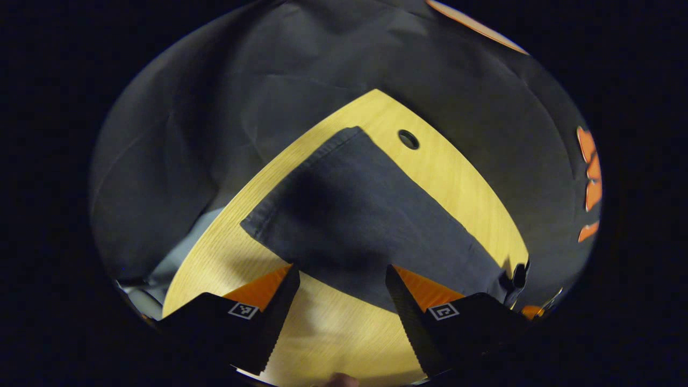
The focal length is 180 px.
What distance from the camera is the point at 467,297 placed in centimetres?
6.2

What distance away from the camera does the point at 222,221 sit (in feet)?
0.427

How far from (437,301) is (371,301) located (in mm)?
102

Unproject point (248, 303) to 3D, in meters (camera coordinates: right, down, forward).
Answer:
(-0.054, 0.069, 0.068)

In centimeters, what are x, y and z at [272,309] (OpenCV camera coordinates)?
(-4.0, 7.2, 7.0)

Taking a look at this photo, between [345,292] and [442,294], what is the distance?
100mm

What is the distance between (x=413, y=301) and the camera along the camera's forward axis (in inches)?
3.11

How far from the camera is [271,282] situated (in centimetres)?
9.9

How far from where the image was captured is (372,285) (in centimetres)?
16.0

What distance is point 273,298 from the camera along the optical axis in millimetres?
81

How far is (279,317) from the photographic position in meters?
0.076

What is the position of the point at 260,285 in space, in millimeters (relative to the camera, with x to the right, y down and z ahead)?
(-56, 69, 93)

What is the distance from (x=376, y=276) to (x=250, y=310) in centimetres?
13.9

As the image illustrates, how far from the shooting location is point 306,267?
0.147 metres

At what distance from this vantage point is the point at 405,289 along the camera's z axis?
9.5 centimetres
